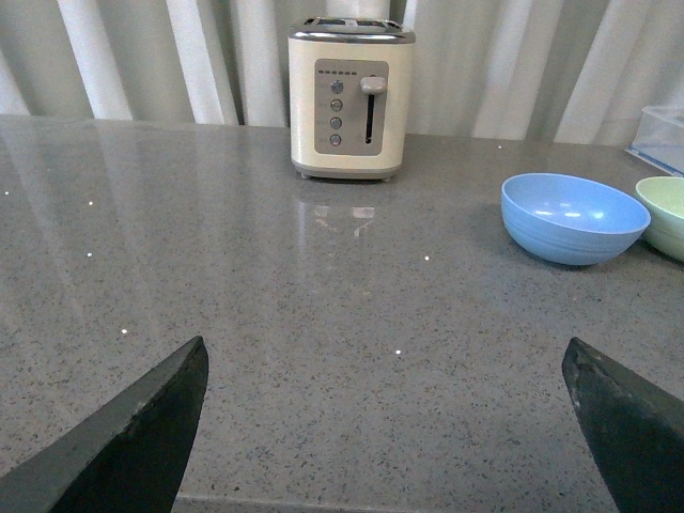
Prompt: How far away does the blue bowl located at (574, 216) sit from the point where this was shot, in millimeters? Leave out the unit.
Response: 477

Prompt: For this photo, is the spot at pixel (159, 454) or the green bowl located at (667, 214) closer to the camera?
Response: spot at pixel (159, 454)

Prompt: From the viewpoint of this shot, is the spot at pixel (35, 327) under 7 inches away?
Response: No

